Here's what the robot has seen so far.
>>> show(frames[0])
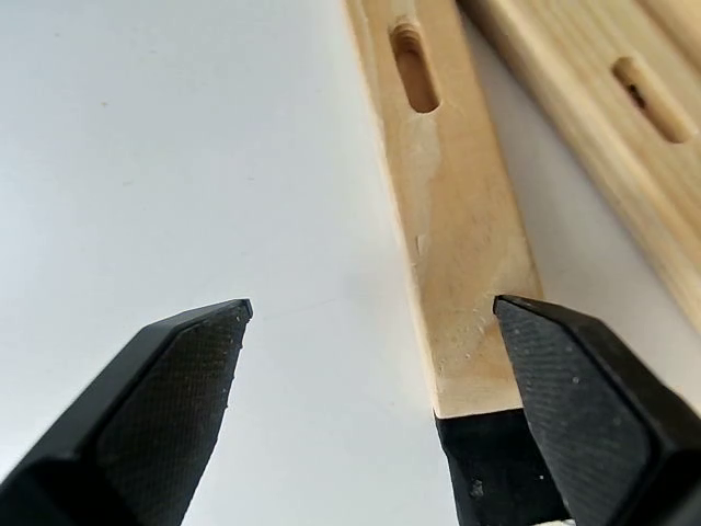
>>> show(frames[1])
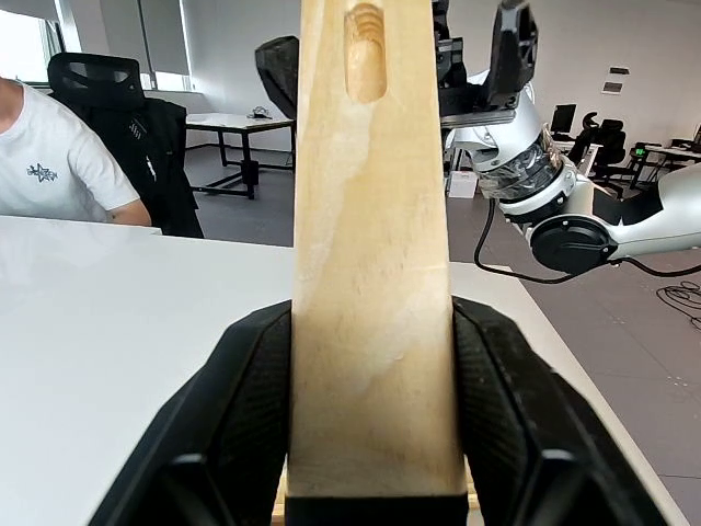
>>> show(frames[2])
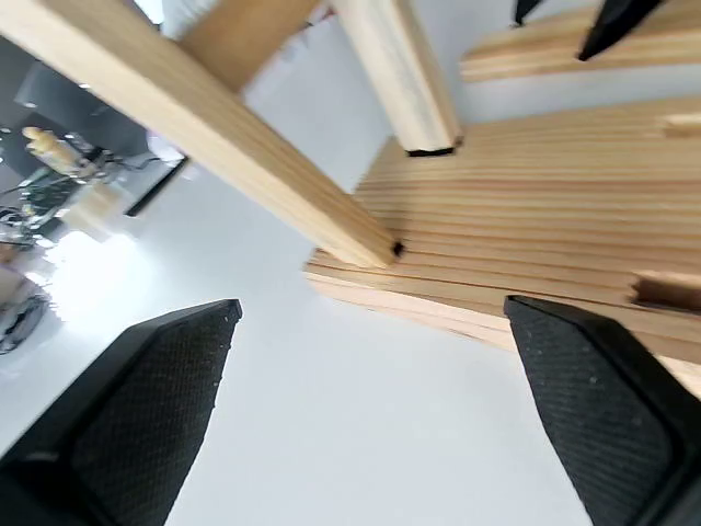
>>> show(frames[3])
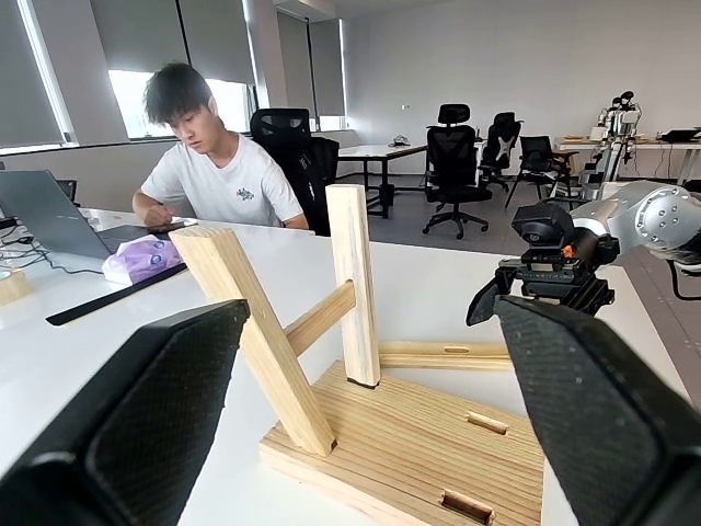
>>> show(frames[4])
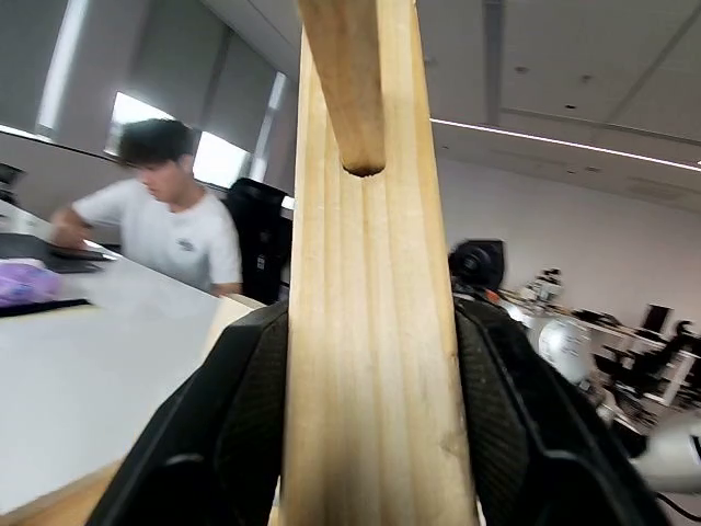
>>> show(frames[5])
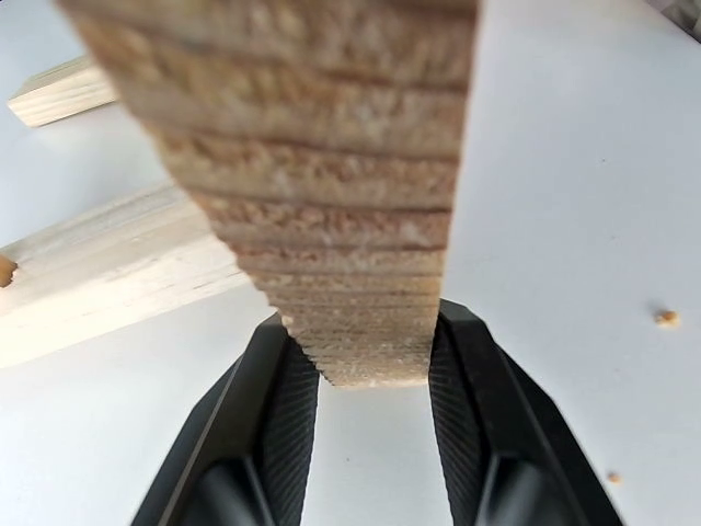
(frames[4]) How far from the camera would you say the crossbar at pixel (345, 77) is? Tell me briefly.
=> Somewhere near 6.5 cm.
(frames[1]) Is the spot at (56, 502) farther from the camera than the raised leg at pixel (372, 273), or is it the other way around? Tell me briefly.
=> Farther: the spot at (56, 502)
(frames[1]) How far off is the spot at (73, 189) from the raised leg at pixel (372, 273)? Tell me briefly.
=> About 111.6 cm, straight-line.
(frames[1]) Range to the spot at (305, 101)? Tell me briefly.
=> Roughly 8.8 cm.
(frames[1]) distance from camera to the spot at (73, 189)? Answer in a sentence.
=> It's about 86.6 cm away.
